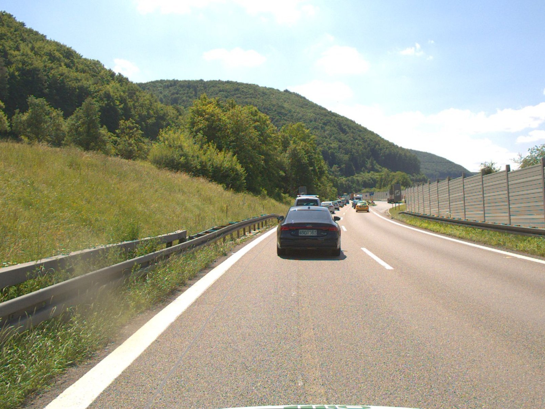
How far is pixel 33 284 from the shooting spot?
224 inches

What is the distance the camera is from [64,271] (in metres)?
6.31

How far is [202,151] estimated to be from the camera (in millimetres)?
67334

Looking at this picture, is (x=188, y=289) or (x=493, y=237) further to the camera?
(x=493, y=237)

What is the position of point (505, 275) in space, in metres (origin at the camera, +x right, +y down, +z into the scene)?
(5.08, 1.47, 11.81)

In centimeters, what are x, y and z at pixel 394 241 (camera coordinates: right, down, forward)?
(493, 143, 2198)

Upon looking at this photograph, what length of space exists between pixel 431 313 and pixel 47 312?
502 cm

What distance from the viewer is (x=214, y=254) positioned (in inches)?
524

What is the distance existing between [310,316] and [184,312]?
5.93ft

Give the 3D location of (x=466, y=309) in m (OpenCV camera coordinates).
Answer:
(2.88, 1.49, 8.06)

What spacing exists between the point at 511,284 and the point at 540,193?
508 inches

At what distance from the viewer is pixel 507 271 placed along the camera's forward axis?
489 inches

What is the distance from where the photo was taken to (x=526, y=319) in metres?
7.25

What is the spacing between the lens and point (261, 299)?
8.88 meters

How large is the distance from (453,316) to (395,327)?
46.8 inches

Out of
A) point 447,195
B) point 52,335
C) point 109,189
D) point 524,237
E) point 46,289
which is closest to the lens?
point 52,335

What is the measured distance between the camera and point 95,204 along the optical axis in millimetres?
21326

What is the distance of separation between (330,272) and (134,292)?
531 centimetres

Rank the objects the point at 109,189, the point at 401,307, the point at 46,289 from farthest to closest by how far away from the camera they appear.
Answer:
1. the point at 109,189
2. the point at 401,307
3. the point at 46,289

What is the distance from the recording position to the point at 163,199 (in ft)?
98.1

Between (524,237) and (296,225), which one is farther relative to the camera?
(524,237)

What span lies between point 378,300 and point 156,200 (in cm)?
2184

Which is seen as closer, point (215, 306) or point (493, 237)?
point (215, 306)
